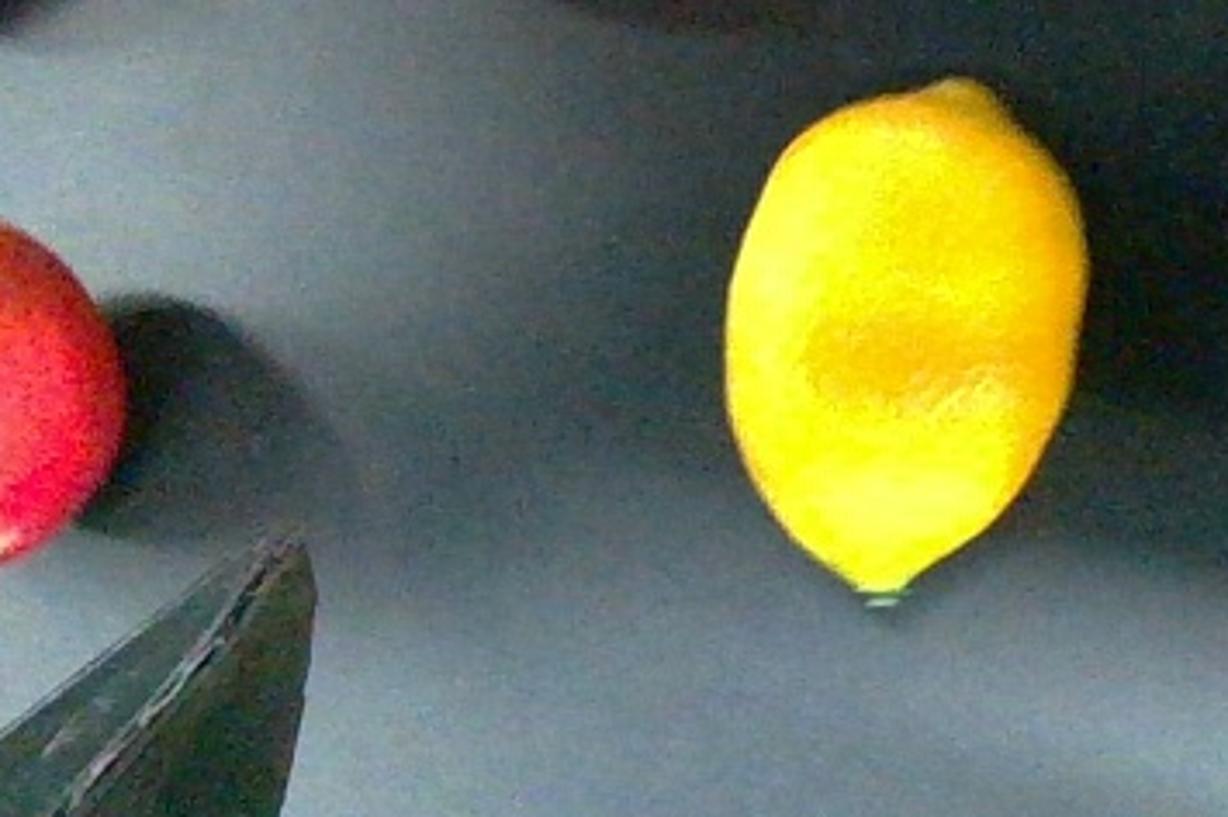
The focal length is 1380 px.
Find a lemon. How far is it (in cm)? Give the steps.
Location: (908, 285)
Opposite edges: (794, 538), (1005, 113)
Size in the image = √((1005 - 794)² + (538 - 113)²) = 474 px
Physical size ≈ 8.6 cm
Distance = focal length · physical size / size in the image = 1380 · 8.6 / 474 = 25.0 cm
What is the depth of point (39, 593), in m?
0.33
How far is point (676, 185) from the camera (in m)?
0.31
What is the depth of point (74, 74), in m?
0.36
